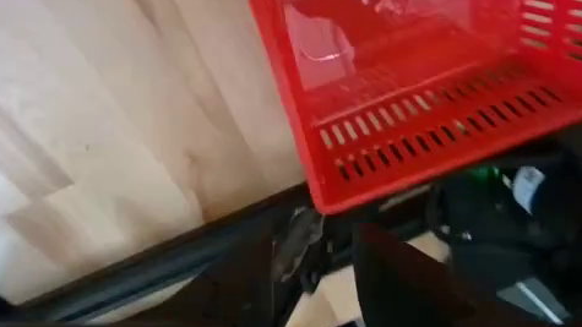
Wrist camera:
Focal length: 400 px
| camera depth of the surface at <143, 167> | 22 cm. |
| the surface at <208, 17> depth | 18 cm. |
| the surface at <168, 191> camera depth | 23 cm. |
